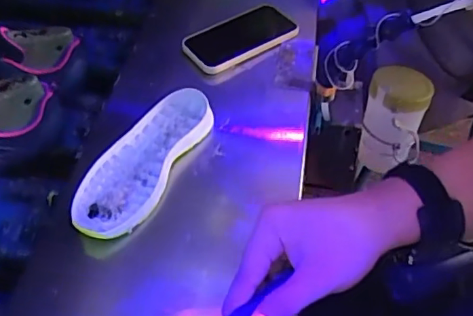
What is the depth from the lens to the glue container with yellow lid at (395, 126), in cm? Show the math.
Opposite edges: (407, 67), (377, 174)
Actual size across the view ≈ 14.5 cm
Apparent size = sqrt((407 - 377)^2 + (174 - 67)^2) = 111 px
Focal length ≈ 520 px
Distance from the camera = focal length * actual size / apparent size = 520 * 14.5 / 111 = 67.9 cm
